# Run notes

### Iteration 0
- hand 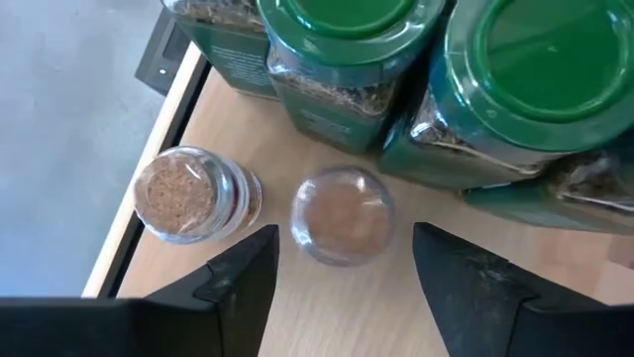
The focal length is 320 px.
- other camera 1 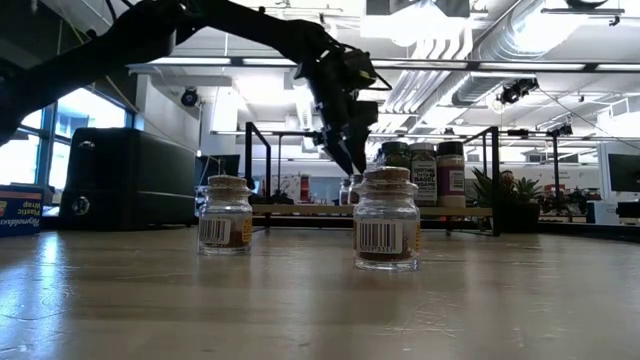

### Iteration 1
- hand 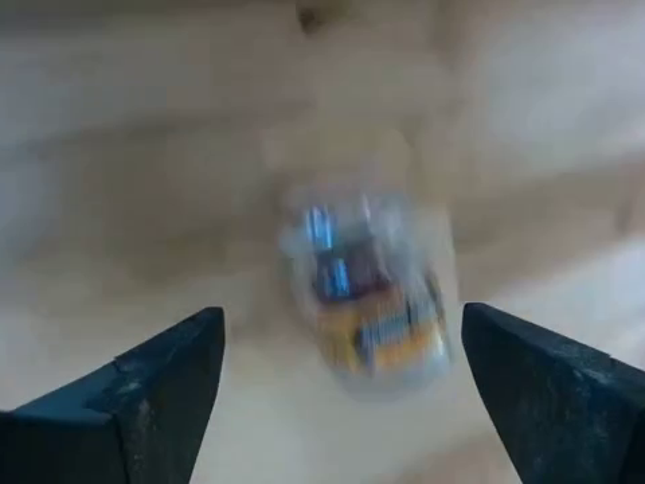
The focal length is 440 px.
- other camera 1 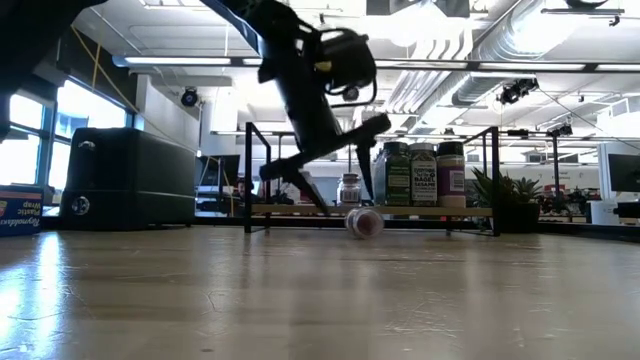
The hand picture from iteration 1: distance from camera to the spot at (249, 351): 5.7 inches
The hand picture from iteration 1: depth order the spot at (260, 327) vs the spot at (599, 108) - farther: The spot at (599, 108)
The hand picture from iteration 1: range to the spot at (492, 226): 7.0 inches
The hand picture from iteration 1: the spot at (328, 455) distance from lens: 6.5 inches
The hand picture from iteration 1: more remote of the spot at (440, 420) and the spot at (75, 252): The spot at (440, 420)
